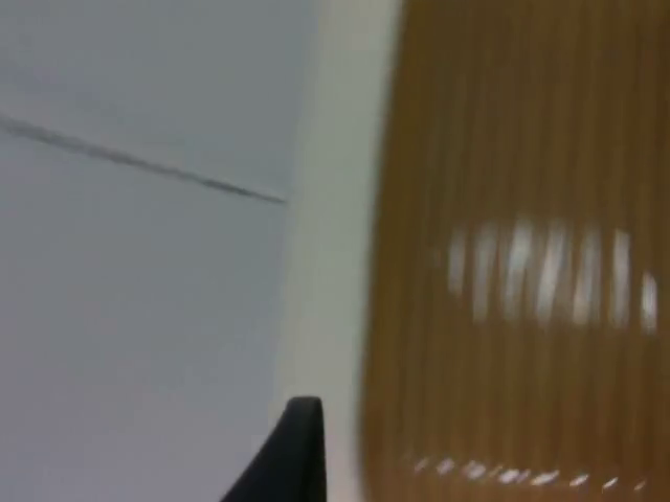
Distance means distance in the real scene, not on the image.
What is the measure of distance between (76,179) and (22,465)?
196 millimetres

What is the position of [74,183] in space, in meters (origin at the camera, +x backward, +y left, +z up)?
(-0.427, 0.174, 0.052)

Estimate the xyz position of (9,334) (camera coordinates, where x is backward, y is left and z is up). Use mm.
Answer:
(-415, 211, -46)

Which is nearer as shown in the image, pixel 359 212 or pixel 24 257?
pixel 24 257

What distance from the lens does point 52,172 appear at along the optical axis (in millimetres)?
416

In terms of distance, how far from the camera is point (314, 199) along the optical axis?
56.9 centimetres

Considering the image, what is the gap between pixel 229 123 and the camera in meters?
0.497

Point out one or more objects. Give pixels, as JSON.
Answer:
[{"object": "amber lid", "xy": [523, 263]}]

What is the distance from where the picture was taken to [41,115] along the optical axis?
40.5 centimetres

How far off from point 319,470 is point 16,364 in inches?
13.73

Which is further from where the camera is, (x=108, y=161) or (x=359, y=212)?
(x=359, y=212)

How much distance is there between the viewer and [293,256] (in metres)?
0.566

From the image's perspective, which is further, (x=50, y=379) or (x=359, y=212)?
(x=359, y=212)

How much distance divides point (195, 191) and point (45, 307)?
0.133m

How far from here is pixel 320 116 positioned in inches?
21.90

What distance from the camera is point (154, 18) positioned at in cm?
44.2

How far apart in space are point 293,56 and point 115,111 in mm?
160

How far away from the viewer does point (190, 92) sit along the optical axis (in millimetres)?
470
